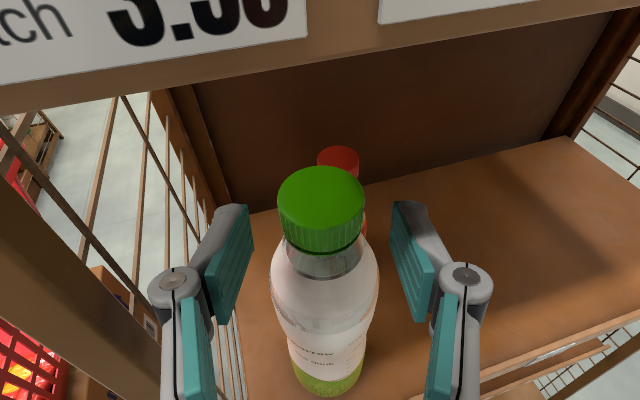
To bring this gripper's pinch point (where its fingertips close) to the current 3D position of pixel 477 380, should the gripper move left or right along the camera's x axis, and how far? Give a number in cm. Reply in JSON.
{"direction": "right", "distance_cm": 3.8}

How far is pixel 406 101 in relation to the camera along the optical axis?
16.50 inches

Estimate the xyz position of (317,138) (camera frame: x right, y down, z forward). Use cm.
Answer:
(-0.3, -7.9, 41.8)

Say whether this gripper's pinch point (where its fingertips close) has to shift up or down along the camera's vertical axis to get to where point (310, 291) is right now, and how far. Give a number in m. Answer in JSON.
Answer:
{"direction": "down", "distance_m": 0.028}

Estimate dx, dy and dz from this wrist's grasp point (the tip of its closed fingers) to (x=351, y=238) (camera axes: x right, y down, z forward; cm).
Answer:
(1.4, 0.0, 0.8)

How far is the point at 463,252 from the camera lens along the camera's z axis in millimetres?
391

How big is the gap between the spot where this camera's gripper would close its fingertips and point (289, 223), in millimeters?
15

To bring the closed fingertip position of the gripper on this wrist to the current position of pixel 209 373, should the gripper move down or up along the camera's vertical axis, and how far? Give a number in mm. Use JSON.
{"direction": "down", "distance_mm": 28}

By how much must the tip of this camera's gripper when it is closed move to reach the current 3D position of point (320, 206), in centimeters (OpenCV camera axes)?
(0.0, -1.4, 0.1)

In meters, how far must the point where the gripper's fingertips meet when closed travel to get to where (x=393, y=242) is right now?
0.031

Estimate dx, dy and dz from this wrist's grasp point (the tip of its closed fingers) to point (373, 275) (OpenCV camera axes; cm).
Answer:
(2.8, 2.4, 3.9)

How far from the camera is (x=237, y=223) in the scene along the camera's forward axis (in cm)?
12.7

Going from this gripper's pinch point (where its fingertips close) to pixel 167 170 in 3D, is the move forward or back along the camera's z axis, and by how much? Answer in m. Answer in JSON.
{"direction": "forward", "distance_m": 0.115}

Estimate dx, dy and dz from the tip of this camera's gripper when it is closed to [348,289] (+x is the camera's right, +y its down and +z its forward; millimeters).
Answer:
(14, 27, 25)

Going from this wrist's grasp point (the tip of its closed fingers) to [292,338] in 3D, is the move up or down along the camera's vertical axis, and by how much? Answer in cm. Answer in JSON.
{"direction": "down", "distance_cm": 6.8}

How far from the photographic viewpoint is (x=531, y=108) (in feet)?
1.651

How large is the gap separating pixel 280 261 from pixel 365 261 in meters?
0.044

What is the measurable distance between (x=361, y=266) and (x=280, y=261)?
4.1cm

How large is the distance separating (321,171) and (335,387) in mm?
201

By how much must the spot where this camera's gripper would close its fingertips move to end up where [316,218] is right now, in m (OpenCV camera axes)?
(-0.002, -0.009, -0.004)
